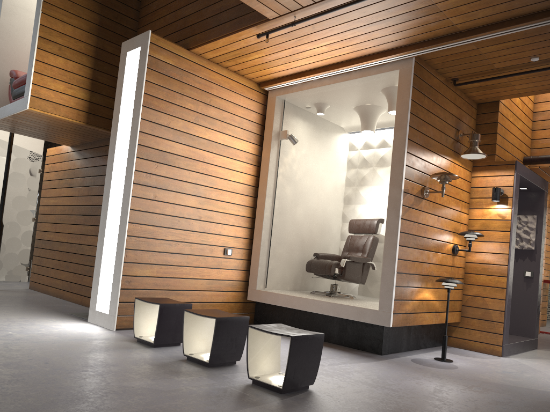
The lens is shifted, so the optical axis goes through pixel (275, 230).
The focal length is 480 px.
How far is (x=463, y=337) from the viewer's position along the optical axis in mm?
5814

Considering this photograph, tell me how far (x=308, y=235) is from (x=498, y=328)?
2621 millimetres

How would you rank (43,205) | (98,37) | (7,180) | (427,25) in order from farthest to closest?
(43,205) > (7,180) > (98,37) > (427,25)

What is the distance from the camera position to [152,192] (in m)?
4.98

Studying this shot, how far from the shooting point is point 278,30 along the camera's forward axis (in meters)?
4.42

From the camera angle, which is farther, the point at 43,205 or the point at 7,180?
the point at 43,205

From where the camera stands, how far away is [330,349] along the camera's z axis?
489cm

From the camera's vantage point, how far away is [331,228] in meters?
6.98

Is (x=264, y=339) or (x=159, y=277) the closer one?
(x=264, y=339)

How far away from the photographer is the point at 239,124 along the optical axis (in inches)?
230

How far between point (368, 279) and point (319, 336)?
3633 millimetres

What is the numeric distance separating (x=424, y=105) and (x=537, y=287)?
3258 mm

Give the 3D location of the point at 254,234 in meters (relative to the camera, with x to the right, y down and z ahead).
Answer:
(-0.26, 0.06, 6.02)

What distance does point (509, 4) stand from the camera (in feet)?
12.3

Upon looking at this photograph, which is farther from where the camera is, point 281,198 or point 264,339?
point 281,198

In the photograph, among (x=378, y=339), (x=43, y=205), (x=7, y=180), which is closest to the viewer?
(x=378, y=339)

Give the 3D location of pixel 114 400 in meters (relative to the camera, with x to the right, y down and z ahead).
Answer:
(-0.89, 0.95, 2.65)

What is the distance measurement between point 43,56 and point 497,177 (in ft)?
17.8

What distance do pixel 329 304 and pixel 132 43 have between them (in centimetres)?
352

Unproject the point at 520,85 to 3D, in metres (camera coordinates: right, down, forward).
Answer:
(2.73, -1.61, 5.29)

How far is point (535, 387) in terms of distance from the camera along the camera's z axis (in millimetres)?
4068

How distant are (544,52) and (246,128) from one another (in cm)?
326

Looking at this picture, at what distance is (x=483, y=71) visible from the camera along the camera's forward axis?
504cm
